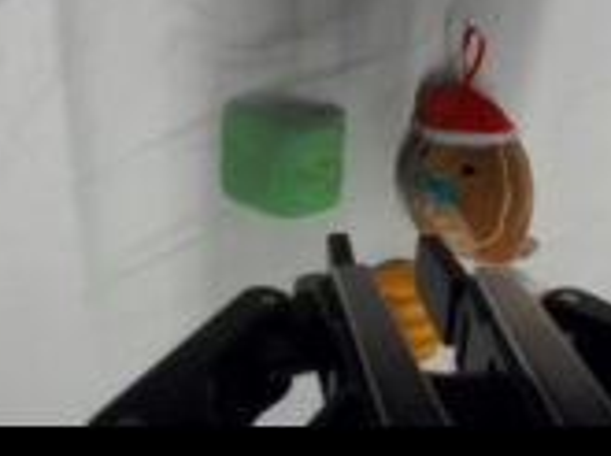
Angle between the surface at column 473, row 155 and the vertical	53°
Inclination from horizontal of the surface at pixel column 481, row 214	19°
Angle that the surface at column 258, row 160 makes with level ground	28°
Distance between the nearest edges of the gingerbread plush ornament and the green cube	2 inches
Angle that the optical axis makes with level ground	66°
